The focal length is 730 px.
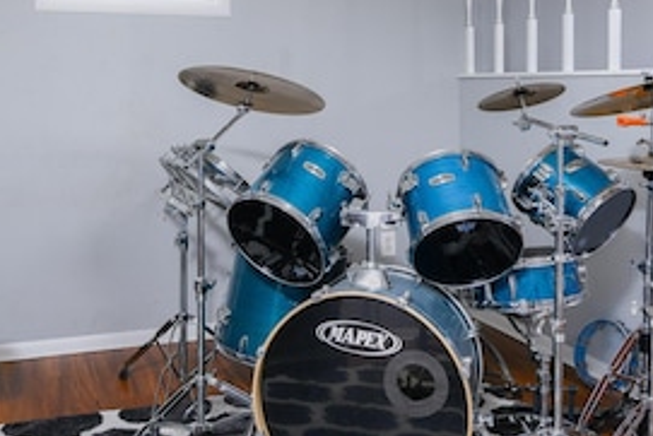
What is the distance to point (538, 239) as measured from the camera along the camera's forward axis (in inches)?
142

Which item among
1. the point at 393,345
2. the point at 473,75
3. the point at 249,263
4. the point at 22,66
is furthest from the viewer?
the point at 473,75

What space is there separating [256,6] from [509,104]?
1.52m

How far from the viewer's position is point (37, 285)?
11.0 ft

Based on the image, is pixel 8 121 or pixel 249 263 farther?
pixel 8 121

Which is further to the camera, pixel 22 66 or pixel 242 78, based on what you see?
pixel 22 66

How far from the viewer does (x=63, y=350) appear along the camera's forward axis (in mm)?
3432

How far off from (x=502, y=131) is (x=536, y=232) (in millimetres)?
523

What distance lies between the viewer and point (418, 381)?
211 cm

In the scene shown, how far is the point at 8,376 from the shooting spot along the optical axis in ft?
10.4

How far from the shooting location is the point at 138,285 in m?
3.53

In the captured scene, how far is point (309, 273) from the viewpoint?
2.44m

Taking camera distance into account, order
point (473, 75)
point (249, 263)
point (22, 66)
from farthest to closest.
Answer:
point (473, 75) → point (22, 66) → point (249, 263)

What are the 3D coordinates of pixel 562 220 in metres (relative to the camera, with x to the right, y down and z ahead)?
(0.70, -0.01, 2.26)

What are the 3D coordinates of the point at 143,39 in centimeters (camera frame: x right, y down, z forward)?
(-88, -86, 335)

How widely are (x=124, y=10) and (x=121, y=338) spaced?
5.13 ft

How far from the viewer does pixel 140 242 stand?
349 cm

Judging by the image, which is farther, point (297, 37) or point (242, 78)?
point (297, 37)

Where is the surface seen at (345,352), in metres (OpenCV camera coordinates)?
(0.05, 0.36, 2.13)

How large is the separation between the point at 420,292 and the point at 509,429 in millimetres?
899

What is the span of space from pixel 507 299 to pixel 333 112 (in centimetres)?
165

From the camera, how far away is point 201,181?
2.45 metres

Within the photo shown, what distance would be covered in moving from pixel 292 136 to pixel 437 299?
1.68 m
